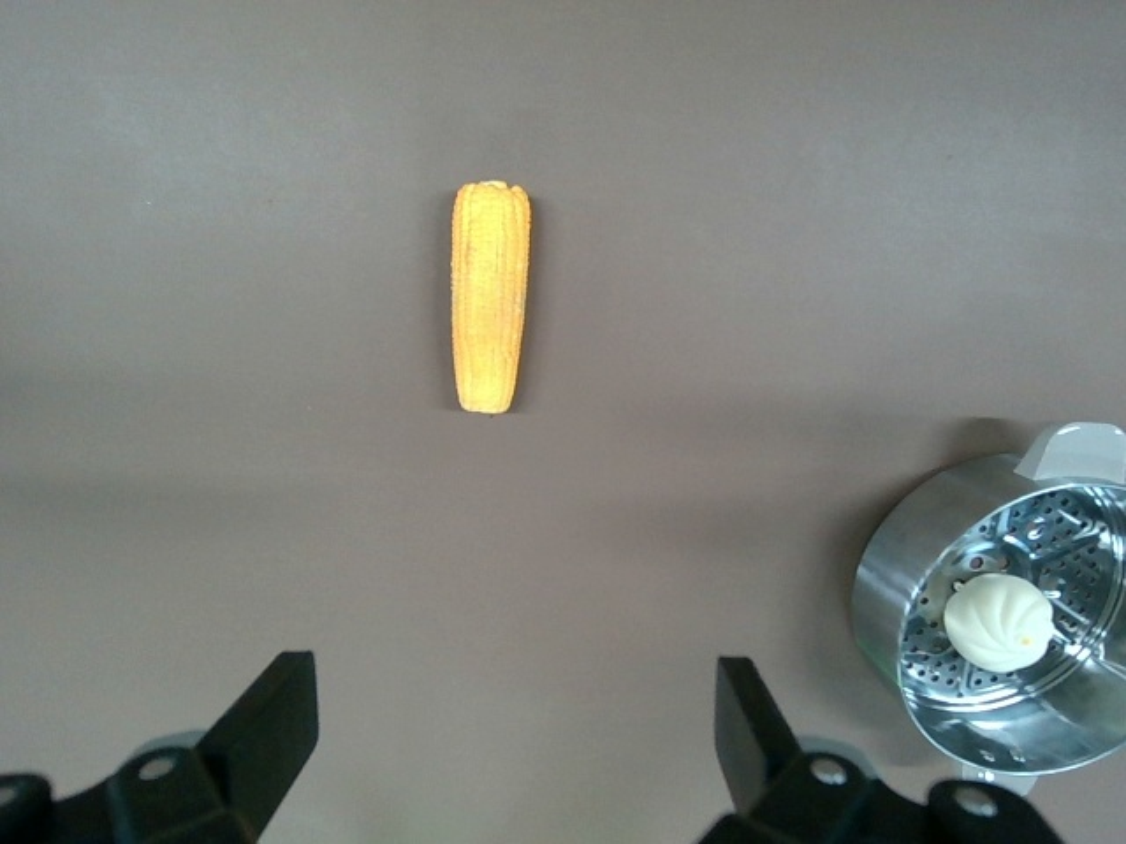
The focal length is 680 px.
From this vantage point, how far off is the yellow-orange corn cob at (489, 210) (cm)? 43.2 cm
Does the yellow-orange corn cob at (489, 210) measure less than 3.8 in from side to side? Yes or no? Yes
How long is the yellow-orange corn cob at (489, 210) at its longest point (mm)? 152 mm
